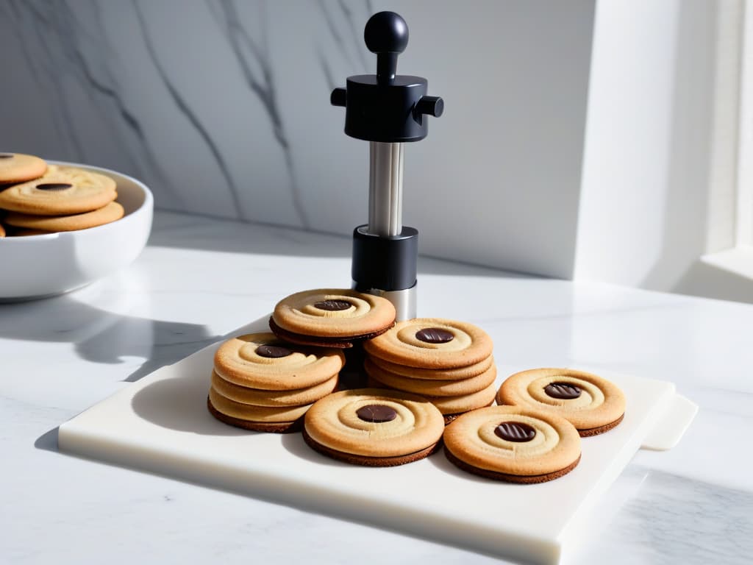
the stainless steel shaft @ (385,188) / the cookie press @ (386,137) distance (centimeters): 3.4
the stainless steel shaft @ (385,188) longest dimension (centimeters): 4.6
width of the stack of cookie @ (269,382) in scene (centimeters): 6.0
